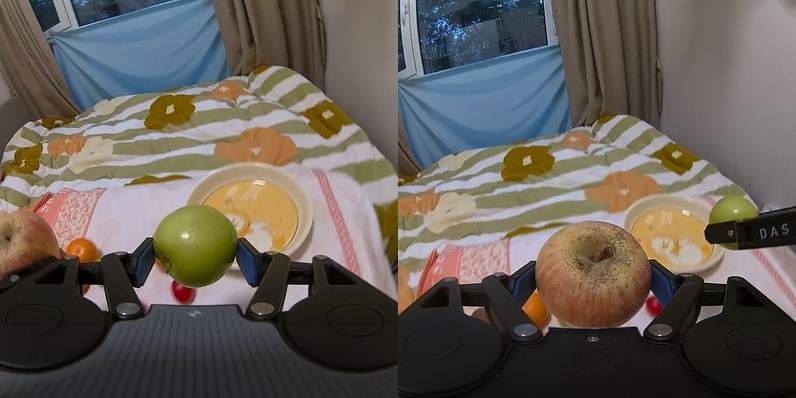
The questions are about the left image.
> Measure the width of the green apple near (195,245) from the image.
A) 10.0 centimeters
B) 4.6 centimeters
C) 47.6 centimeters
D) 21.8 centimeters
B) 4.6 centimeters
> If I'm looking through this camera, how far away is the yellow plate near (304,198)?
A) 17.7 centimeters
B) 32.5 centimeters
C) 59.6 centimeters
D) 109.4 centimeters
B) 32.5 centimeters
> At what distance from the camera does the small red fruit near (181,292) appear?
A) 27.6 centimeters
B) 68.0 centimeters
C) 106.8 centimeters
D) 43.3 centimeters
A) 27.6 centimeters
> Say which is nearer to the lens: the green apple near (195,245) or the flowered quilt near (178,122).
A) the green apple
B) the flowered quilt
A) the green apple
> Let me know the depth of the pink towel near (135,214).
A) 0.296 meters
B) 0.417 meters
B) 0.417 meters
